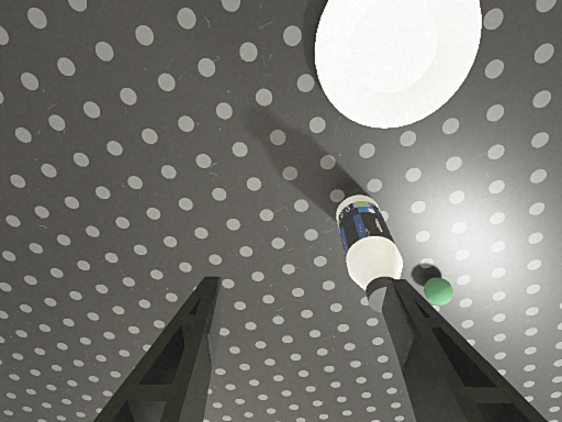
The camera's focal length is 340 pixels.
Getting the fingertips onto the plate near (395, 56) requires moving 10.3 cm to the right, 4.5 cm up and 26.8 cm forward.
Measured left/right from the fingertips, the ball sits 19.5 cm to the right.
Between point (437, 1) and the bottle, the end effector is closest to the bottle.
